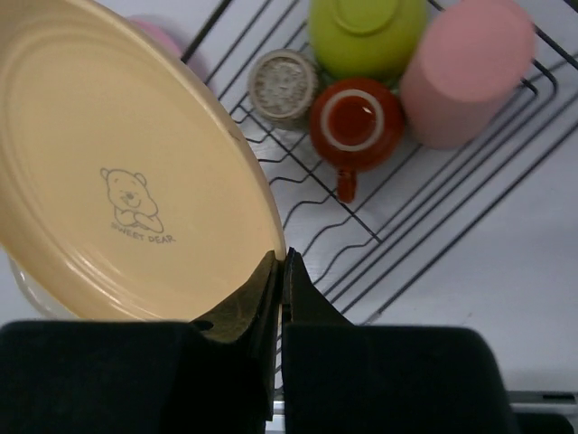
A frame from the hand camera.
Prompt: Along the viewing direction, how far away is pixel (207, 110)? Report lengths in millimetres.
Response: about 111mm

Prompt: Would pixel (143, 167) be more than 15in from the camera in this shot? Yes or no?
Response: no

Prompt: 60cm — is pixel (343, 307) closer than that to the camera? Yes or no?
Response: yes

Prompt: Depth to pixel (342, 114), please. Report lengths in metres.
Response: about 0.288m

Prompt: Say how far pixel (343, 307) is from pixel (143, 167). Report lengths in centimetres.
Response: about 28.5cm

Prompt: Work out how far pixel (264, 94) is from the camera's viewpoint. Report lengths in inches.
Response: about 12.7in

